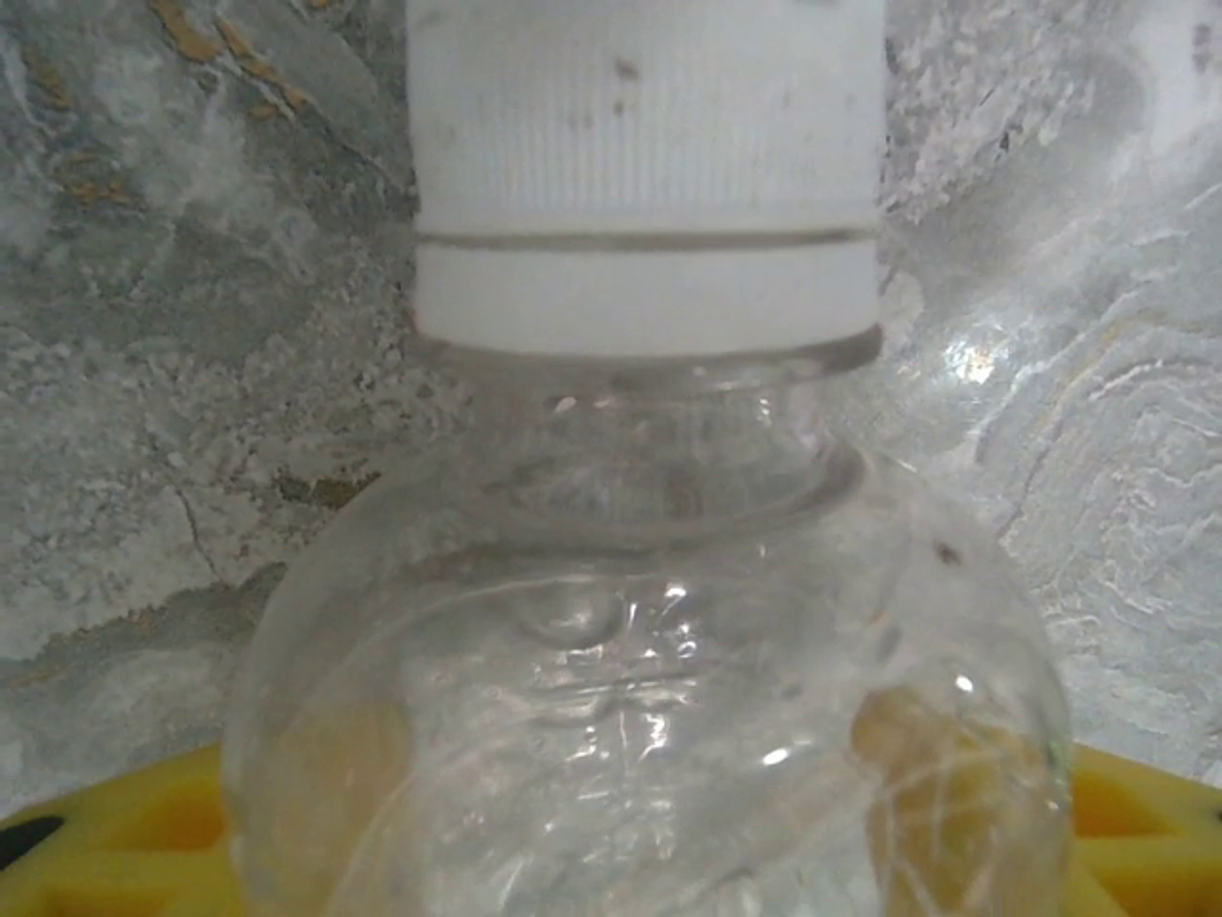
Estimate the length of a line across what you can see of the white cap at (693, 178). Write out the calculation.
Actual size: about 5.0 cm
Edges: (417, 178), (875, 178)
Size in pixels = 875 - 417 = 458 px
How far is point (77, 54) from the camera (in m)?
0.07
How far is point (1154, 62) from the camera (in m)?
0.09
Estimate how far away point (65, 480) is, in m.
0.08
